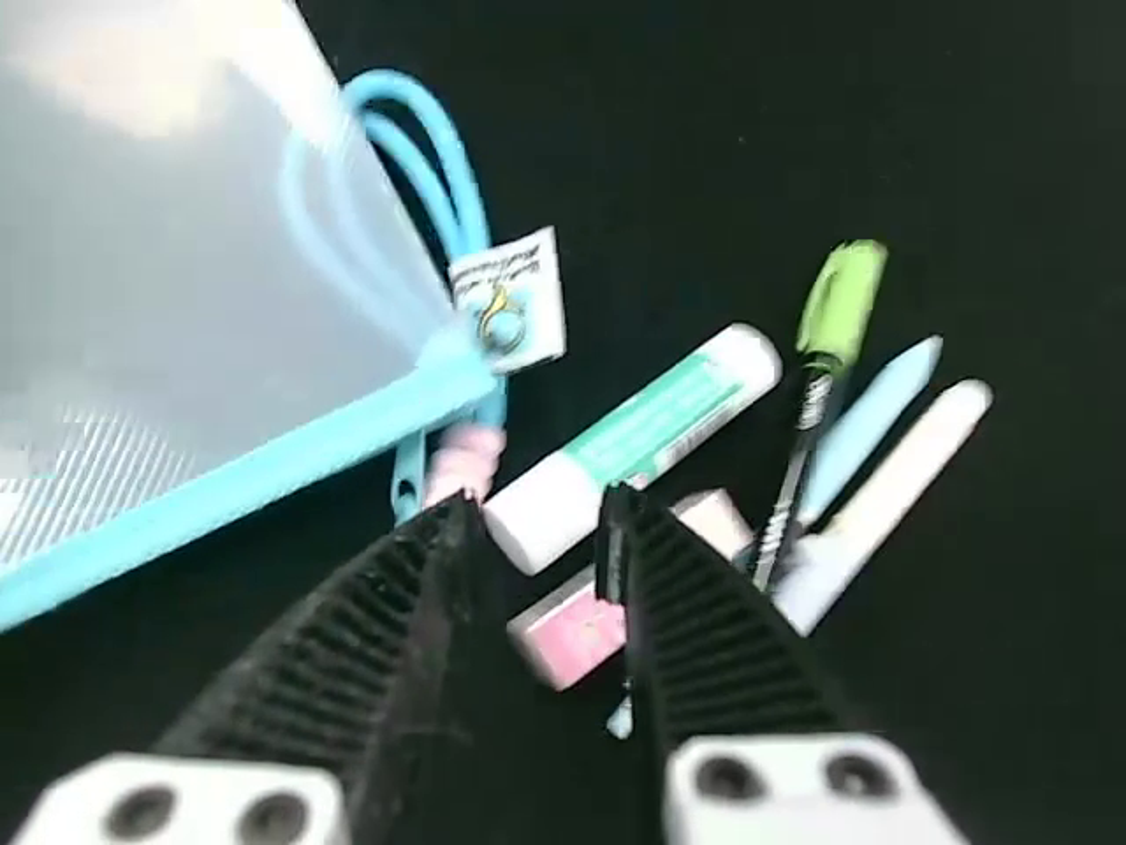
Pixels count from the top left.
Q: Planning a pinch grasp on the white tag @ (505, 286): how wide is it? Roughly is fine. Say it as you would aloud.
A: two centimetres
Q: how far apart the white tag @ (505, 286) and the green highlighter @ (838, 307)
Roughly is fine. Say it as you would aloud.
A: ten centimetres
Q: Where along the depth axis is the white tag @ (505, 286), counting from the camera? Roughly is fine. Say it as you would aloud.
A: nineteen centimetres
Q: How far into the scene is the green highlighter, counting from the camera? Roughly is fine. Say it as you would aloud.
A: twenty-two centimetres
